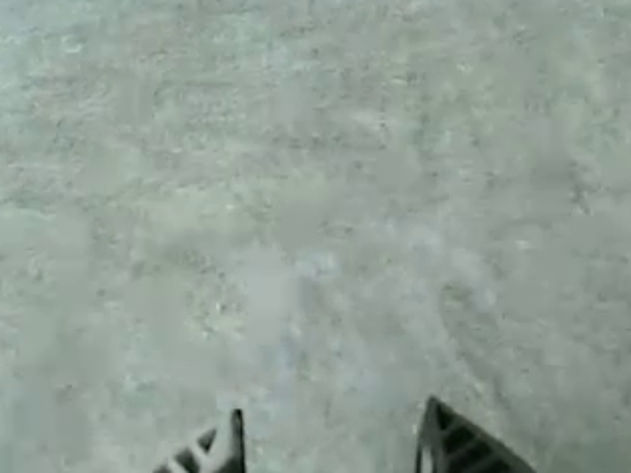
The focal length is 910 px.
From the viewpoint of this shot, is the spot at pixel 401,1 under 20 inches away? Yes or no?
Yes.
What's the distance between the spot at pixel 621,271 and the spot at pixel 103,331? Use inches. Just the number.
4.3
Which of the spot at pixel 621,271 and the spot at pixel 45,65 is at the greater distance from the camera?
spot at pixel 45,65
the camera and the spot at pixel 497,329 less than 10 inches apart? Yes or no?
Yes.
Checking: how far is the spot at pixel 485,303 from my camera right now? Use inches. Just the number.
7.4
